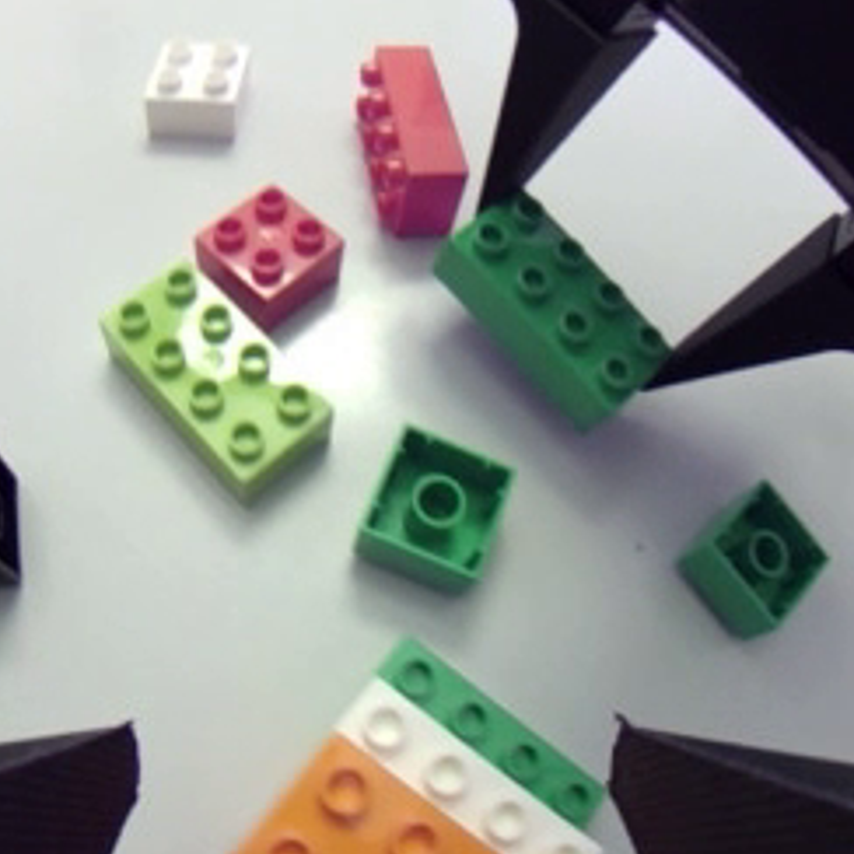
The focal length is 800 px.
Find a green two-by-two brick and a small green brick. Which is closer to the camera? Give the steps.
Green two-by-two brick: at (456, 708), depth ≈ 17.7 cm
Small green brick: at (190, 351), depth ≈ 20.1 cm
Comparison: 17.7 < 20.1
Closer to the camera: green two-by-two brick
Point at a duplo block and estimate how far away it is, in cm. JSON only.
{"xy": [519, 271], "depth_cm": 19.5}
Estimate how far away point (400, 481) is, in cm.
20.5
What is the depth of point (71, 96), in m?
0.248
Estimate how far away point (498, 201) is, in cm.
20.2
